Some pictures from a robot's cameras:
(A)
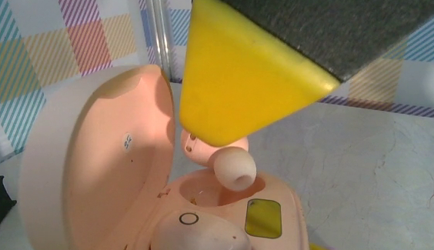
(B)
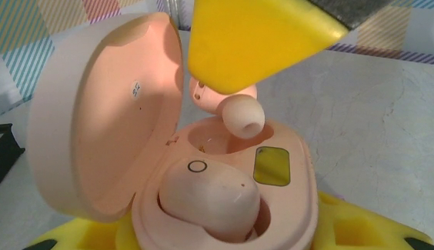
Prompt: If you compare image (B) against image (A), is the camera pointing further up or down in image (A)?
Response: Up

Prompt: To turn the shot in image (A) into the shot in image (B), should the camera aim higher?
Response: No

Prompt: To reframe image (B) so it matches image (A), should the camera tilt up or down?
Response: Up

